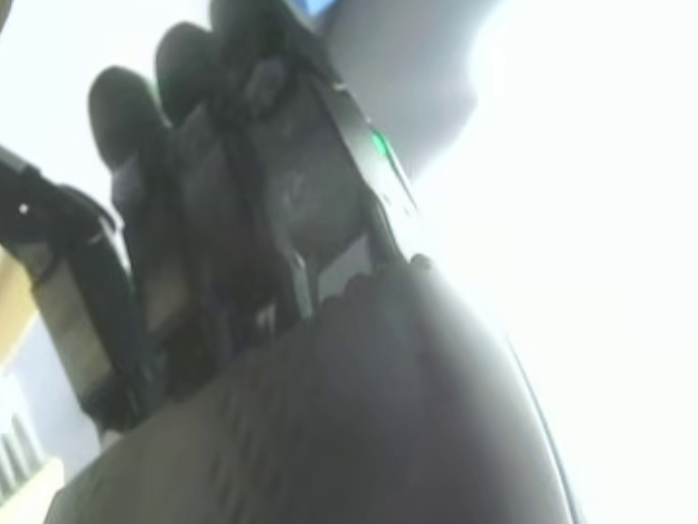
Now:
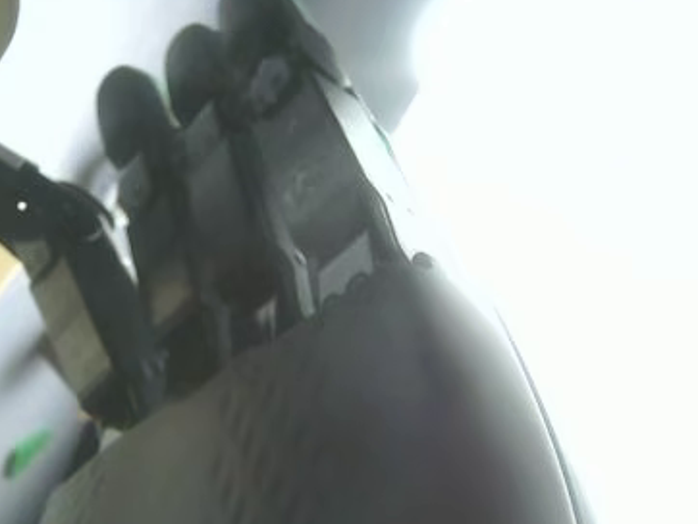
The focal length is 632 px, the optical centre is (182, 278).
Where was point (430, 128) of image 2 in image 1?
[492, 137]
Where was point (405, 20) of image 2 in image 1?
[463, 39]
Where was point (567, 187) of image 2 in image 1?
[629, 186]
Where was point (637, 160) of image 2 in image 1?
[695, 157]
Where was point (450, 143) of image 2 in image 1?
[511, 151]
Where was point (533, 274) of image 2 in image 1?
[600, 272]
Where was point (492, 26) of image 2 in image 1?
[546, 40]
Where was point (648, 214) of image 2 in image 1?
out of view
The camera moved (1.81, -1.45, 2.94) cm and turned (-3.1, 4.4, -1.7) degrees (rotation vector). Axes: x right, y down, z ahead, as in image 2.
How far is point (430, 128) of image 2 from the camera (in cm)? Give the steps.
Match in image 1: (492, 137)
Lens distortion: small
Corrected for the turn = (492, 137) rotated by (3.1, -4.4, 1.7) degrees = (442, 115)
Parallax in y = 115 - 128 = -13 px
Pixels from centre = 115 - 278 = -163 px
Depth = (focal length × move down - pixels from centre × move ahead) / parallax = (632 × (-1.45) - (-163) × 2.94) / (-13) = (-916.4 - (-479.22)) / (-13) = -437.18 / (-13) = 33.6 cm
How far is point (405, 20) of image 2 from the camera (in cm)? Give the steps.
Match in image 1: (463, 39)
Lens distortion: small
Corrected for the turn = (463, 39) rotated by (3.1, -4.4, 1.7) degrees = (419, 15)
Parallax in x = 419 - 405 = 14 px
Pixels from centre = 419 - 182 = 237 px
Depth = (focal length × move right - pixels from centre × move ahead) / parallax = (632 × 1.81 - 237 × 2.94) / 14 = (1143.92 - 696.78) / 14 = 447.14 / 14 = 31.9 cm
